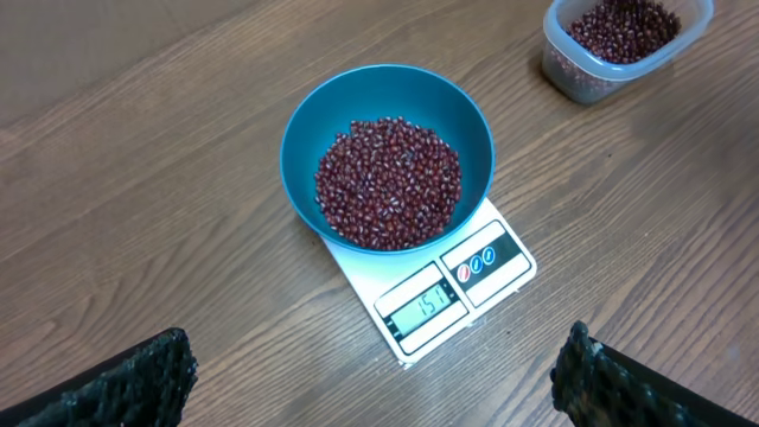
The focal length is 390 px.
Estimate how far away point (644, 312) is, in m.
0.35
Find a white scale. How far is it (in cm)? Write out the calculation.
Position in the image: (428, 290)
Endpoints: (364, 305), (502, 216)
Size in pixels = sqrt((502 - 364)^2 + (305 - 216)^2) = 164 px
Actual size ≈ 15.2 cm
Distance = focal length * actual size / size in pixels = 390 * 15.2 / 164 = 36.1 cm
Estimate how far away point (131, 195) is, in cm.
41.0
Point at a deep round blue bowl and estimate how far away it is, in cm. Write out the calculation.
Position in the image: (372, 93)
Endpoints: (344, 73), (430, 244)
Size in pixels = sqrt((430 - 344)^2 + (244 - 73)^2) = 191 px
Actual size ≈ 16.4 cm
Distance = focal length * actual size / size in pixels = 390 * 16.4 / 191 = 33.5 cm
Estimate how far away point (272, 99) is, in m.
0.45
